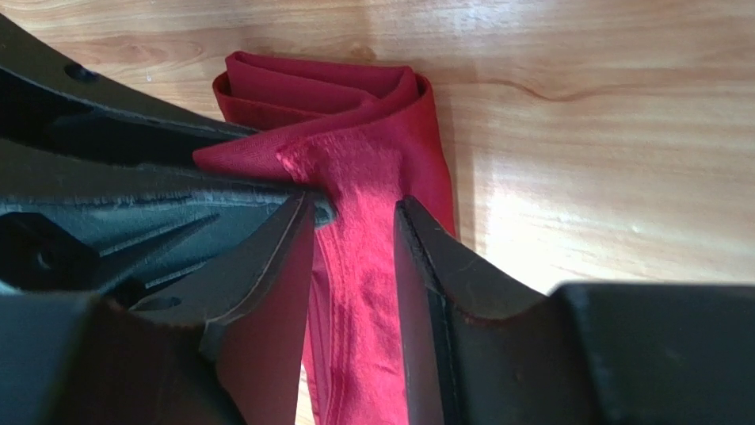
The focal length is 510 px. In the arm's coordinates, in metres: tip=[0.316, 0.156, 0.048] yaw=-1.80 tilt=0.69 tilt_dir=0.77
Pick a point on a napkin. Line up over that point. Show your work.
Napkin: at (377, 117)
Where the gripper would land: (359, 197)
Gap right in the image ≈ 0.001 m
Gap up in the image ≈ 0.023 m
Image right, in the arm's axes = (cos(yaw), sin(yaw)) = (cos(-1.80), sin(-1.80)) = (-0.227, -0.974)
Image up, in the arm's axes = (-sin(yaw), cos(yaw)) = (0.974, -0.227)
Move = gap right * image right + gap up * image up = 0.001 * (-0.227, -0.974) + 0.023 * (0.974, -0.227) = (0.022, -0.006) m
New position = tip + move = (0.316, 0.156) + (0.022, -0.006) = (0.338, 0.150) m
Length of the move = sqrt(0.022^2 + (-0.006)^2) = 0.023 m
Lined up to begin with (within 0.02 m)? 0.023 >= 0.02, so no
